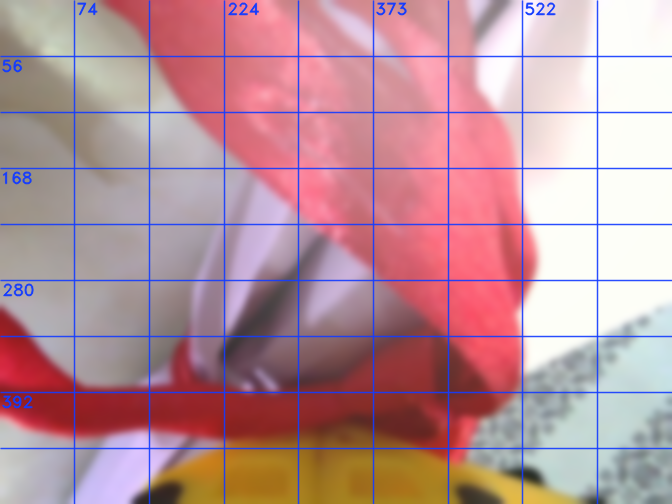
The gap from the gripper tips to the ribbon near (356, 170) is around 0.060 metres.
